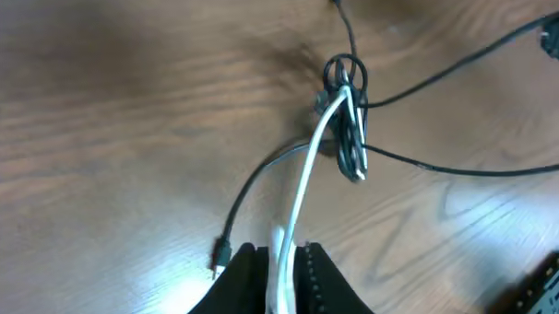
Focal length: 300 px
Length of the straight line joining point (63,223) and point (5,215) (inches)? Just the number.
1.5
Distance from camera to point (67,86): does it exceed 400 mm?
no
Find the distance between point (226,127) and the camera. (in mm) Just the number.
299
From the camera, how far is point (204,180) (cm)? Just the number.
28.5
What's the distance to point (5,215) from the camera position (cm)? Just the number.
22.6
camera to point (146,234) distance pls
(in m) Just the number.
0.262
